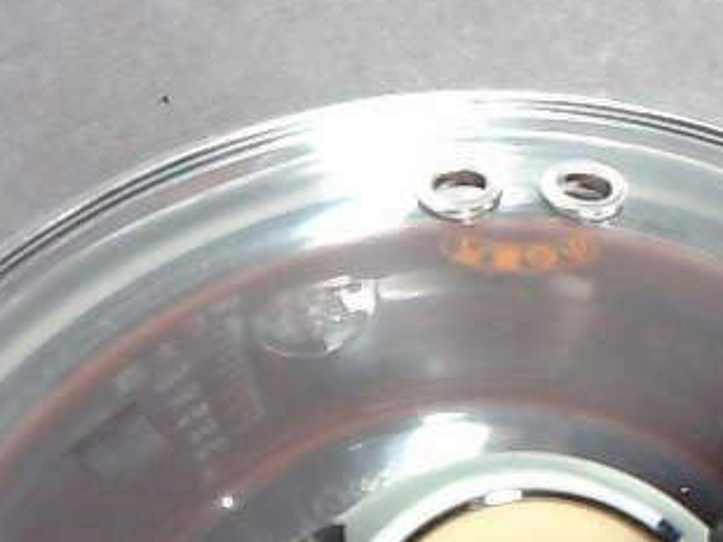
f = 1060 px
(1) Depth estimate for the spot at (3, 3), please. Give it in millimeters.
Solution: 434 mm
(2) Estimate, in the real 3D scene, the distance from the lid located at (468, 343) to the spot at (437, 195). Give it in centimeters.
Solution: 3.0 cm
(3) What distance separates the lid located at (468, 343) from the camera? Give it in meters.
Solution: 0.213 m
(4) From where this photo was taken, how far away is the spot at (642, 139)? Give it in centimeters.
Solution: 21.0 cm
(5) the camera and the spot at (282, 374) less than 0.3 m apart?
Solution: yep
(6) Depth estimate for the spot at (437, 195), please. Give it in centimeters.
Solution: 20.9 cm
